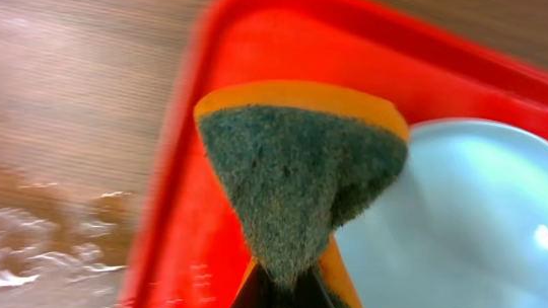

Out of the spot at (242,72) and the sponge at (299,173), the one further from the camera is the spot at (242,72).
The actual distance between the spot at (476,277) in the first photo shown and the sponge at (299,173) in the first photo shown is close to 19.4 cm.
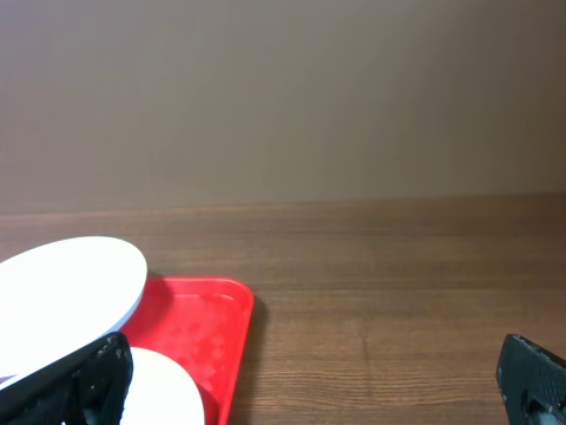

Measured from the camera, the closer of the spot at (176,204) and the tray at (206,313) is the tray at (206,313).
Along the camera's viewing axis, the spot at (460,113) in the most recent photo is 55.9 cm out.
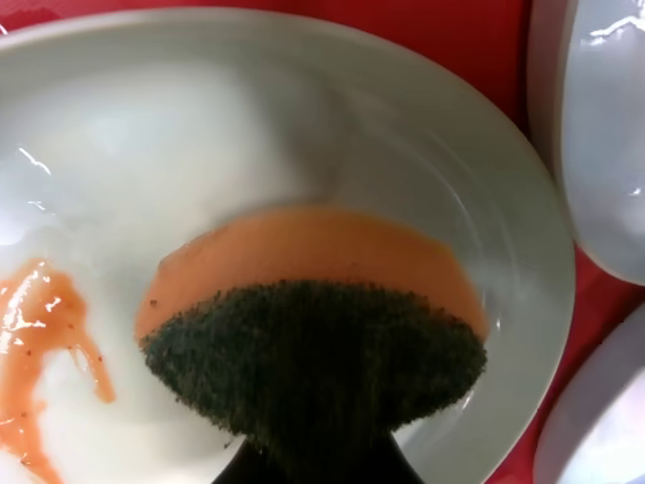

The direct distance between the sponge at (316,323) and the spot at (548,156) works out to 7.8 cm.
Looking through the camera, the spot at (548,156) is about 10.6 cm away.
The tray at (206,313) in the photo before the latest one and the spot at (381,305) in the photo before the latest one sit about 17.6 cm from each other.
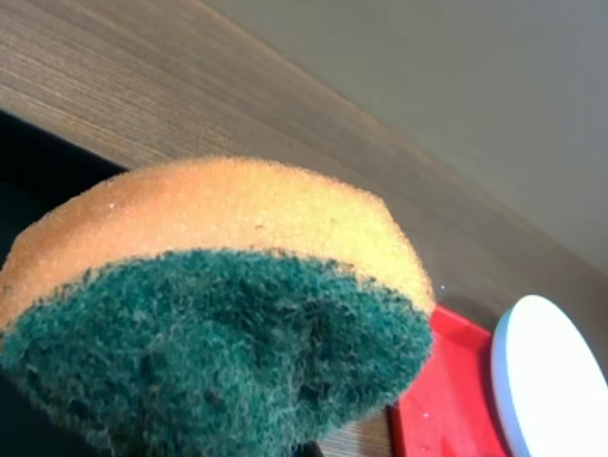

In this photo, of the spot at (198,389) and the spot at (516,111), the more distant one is the spot at (516,111).
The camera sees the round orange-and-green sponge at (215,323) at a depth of 6.9 cm.
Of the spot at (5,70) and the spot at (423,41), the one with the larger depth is the spot at (423,41).
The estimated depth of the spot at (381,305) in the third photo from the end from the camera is 38.4 cm.
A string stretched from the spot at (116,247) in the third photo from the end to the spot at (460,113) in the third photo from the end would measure 50.8 cm.
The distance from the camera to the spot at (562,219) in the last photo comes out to 76.1 cm.
